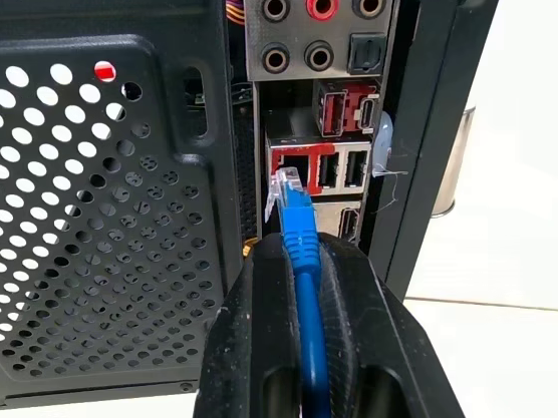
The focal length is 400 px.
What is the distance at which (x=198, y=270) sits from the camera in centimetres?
14.6

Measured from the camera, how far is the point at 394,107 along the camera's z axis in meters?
0.123

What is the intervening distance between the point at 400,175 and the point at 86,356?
149mm

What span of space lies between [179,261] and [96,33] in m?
0.079

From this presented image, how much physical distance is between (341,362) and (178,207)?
0.280 feet

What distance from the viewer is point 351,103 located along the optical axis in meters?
0.117

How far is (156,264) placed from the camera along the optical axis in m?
0.142

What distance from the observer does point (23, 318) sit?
0.149m

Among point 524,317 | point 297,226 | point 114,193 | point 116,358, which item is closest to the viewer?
point 297,226

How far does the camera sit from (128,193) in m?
0.124

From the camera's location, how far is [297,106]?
129 millimetres

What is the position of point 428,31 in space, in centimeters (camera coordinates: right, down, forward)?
(4.0, -4.8, 10.9)

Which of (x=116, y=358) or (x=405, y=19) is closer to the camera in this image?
(x=405, y=19)

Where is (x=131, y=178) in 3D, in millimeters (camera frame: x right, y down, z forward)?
(-46, -9, 121)

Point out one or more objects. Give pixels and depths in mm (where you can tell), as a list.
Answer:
- small dark metal-rimmed port [301,163]: 129 mm
- bright blue ethernet cable [301,245]

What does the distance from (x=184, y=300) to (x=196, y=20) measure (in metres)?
0.103

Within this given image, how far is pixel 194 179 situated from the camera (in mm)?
124

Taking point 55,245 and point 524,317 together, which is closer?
point 55,245
